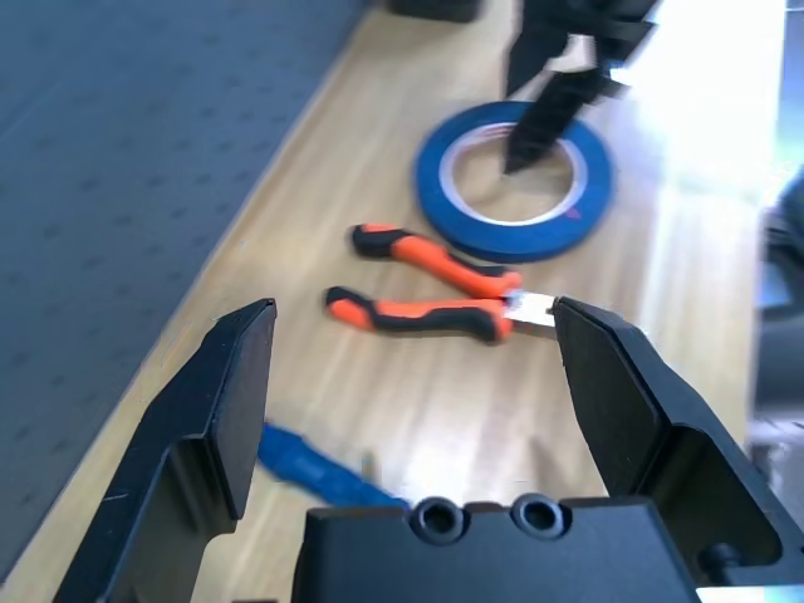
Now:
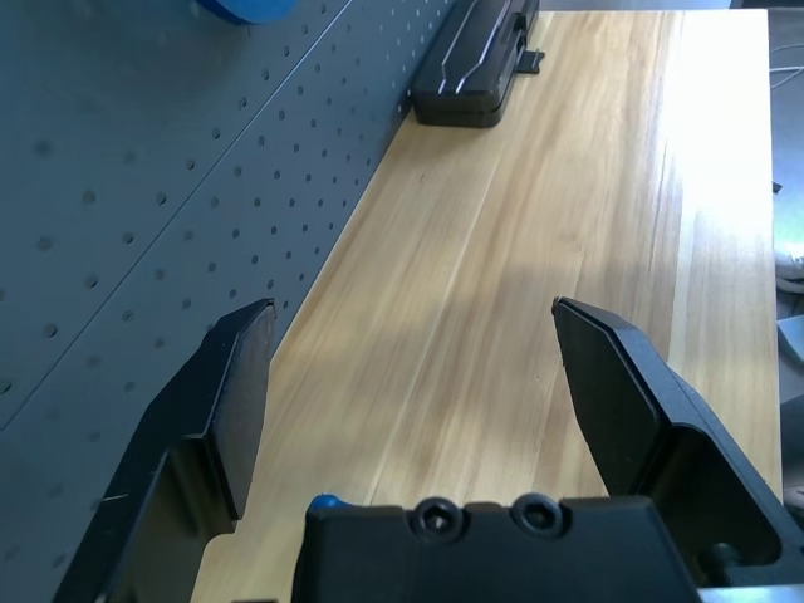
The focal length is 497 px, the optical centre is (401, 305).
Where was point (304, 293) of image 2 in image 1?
[248, 198]
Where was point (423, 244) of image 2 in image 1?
[386, 150]
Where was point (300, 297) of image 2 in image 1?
[243, 202]
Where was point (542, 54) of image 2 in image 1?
out of view
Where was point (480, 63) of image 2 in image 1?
out of view
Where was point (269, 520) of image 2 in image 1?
hidden
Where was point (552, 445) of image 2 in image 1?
[511, 372]
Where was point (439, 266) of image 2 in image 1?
[401, 176]
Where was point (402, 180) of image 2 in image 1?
[366, 76]
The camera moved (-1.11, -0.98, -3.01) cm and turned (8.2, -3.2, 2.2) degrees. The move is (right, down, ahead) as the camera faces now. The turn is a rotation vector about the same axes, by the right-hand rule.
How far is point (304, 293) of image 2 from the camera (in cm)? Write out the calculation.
In image 1: (248, 198)
Lens distortion: small
Corrected for the turn = (248, 198) rotated by (-8.2, 3.2, -2.2) degrees = (278, 277)
Parallax in x = 278 - 304 = -26 px
Pixels from centre = 278 - 401 = -123 px
Depth = (focal length * move right - pixels from centre * move ahead) / parallax = (497 * (-1.11) - (-123) * (-3.01)) / (-26) = (-551.67 - 370.23) / (-26) = -921.9 / (-26) = 35.5 cm
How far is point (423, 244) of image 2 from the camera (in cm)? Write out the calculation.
In image 1: (386, 150)
Lens distortion: small
Corrected for the turn = (386, 150) rotated by (-8.2, 3.2, -2.2) degrees = (409, 225)
Parallax in y = 225 - 244 = -19 px
Pixels from centre = 225 - 305 = -80 px
Depth = (focal length * move down - pixels from centre * move ahead) / parallax = (497 * (-0.98) - (-80) * (-3.01)) / (-19) = (-487.06 - 240.8) / (-19) = -727.86 / (-19) = 38.3 cm
